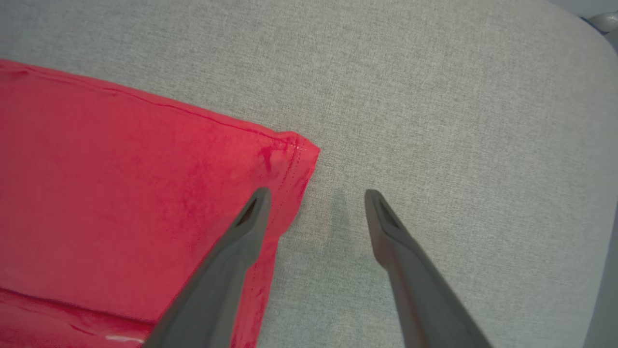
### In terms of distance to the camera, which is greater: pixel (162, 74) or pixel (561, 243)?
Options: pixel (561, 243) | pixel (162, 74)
pixel (561, 243)

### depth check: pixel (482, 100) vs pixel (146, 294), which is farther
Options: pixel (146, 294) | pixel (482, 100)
pixel (482, 100)

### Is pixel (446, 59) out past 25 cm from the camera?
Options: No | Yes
No

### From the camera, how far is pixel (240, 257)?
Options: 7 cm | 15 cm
7 cm

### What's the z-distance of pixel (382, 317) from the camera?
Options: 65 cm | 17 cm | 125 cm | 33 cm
17 cm

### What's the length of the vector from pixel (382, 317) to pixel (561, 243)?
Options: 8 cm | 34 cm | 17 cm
17 cm

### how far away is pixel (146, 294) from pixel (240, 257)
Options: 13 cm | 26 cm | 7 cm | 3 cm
13 cm

